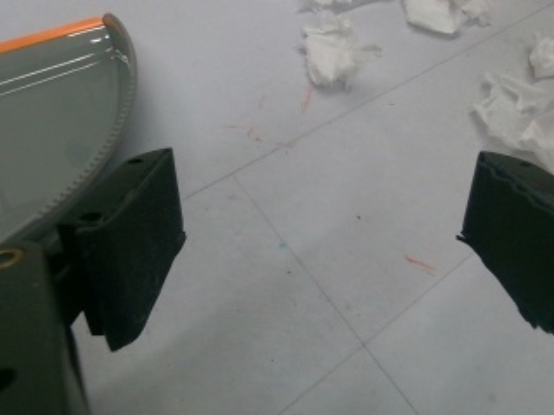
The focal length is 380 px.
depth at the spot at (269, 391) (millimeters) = 130
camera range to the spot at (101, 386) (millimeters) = 131
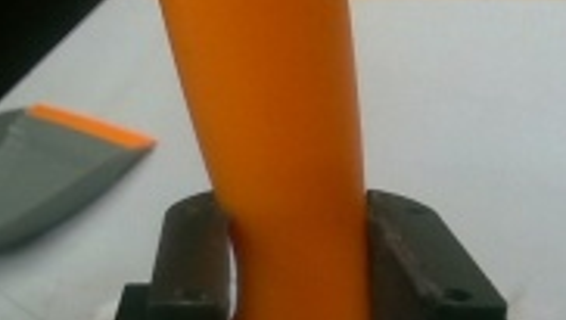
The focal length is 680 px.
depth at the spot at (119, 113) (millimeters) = 506
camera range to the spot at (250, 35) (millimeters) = 86
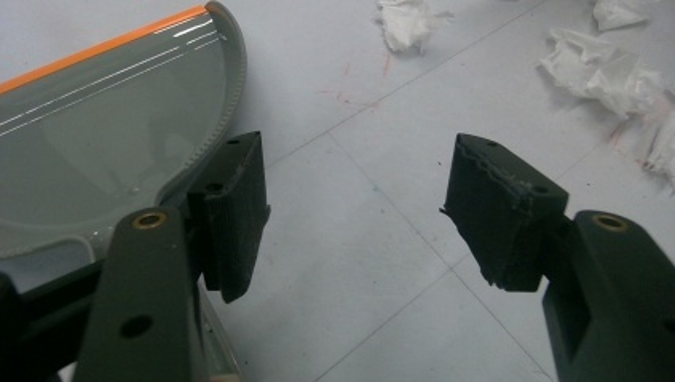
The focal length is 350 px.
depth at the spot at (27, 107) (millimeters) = 196
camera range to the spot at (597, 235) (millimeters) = 69
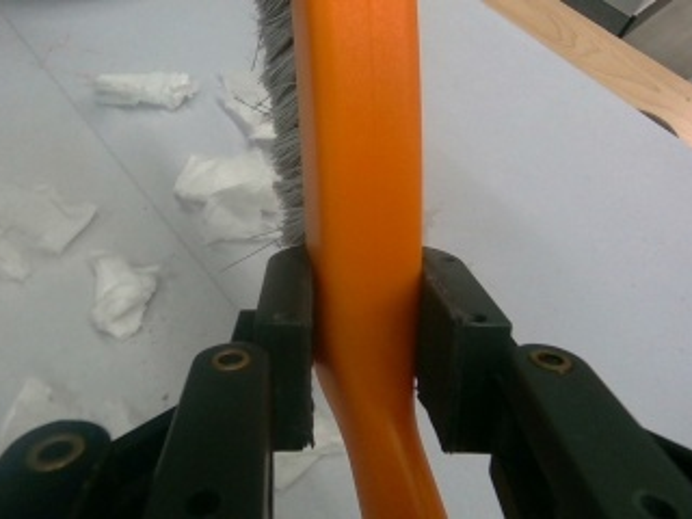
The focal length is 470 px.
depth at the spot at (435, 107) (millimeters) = 304
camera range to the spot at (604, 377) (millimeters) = 230
